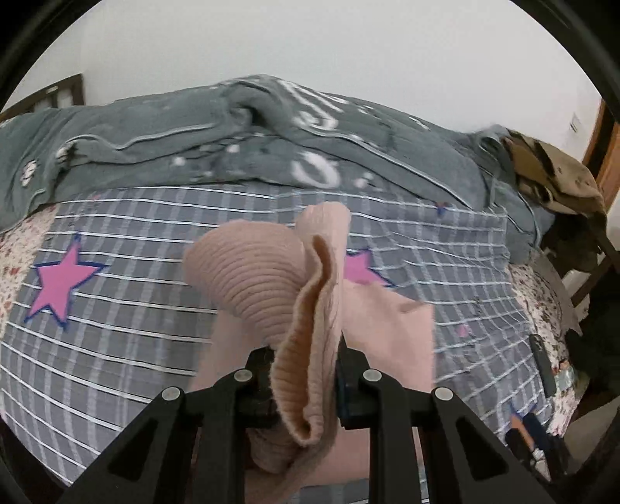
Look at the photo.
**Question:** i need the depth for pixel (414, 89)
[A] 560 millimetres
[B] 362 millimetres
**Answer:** A

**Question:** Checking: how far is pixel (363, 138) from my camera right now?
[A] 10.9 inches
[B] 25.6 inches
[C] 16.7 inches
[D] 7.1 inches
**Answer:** C

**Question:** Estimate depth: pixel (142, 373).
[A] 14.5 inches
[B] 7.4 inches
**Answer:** B

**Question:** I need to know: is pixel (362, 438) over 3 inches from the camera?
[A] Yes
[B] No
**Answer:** A

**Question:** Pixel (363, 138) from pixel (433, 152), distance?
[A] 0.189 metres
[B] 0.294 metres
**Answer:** A

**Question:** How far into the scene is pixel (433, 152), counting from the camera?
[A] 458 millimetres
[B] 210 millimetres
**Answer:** A

